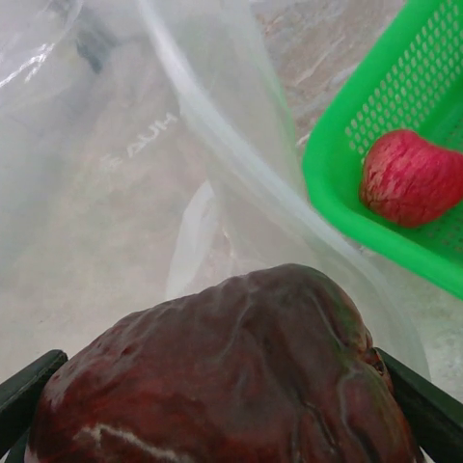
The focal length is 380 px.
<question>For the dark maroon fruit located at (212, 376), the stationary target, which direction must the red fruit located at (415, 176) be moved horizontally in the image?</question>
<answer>left</answer>
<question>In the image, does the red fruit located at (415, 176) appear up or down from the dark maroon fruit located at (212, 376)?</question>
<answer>up</answer>
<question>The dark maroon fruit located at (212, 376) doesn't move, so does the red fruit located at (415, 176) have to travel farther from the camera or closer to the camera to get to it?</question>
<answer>closer</answer>
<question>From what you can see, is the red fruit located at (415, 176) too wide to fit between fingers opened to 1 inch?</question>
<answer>yes</answer>
